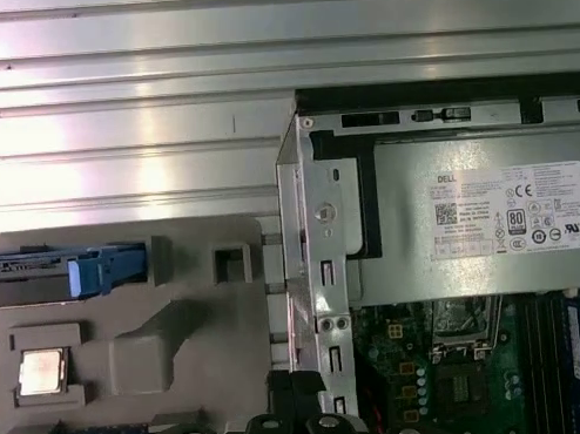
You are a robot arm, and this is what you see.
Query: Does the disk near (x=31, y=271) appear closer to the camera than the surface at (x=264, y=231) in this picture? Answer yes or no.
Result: Yes.
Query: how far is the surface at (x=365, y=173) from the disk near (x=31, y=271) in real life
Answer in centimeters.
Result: It comes to 16.4 centimeters.
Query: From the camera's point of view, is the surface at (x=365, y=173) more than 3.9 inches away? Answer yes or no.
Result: Yes.
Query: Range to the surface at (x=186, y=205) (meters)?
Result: Looks like 0.374 meters.
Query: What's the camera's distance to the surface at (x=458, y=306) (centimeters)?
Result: Somewhere near 37.0 centimeters.
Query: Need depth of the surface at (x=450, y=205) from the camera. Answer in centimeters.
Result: Roughly 22.7 centimeters.
